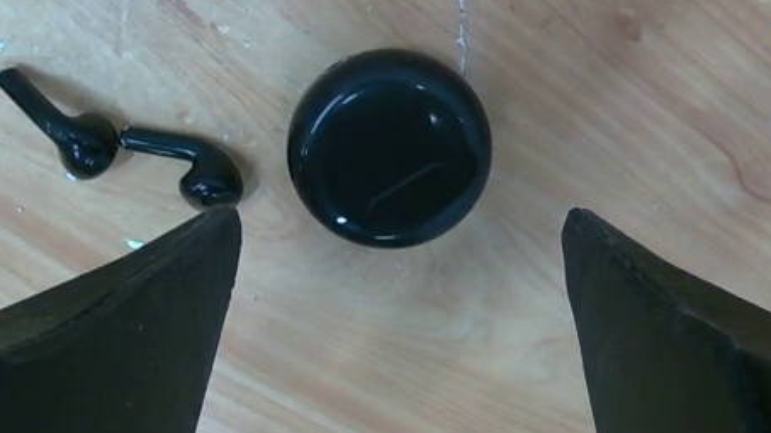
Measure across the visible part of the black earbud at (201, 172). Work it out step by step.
Real size ≈ 2.9 cm
Edge pixels: (149, 129), (236, 202)
Apparent size = √((236 − 149)² + (202 − 129)²) = 114 px
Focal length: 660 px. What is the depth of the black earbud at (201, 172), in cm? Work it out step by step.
Distance from the camera = focal length × real size ÷ apparent size = 660 × 2.9 ÷ 114 = 16.8 cm
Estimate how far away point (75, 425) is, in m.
0.081
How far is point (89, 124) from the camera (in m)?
0.158
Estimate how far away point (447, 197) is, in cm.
15.7
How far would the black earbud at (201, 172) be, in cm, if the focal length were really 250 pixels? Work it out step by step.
Distance from the camera = focal length × real size ÷ apparent size = 250 × 2.9 ÷ 114 = 6.4 cm
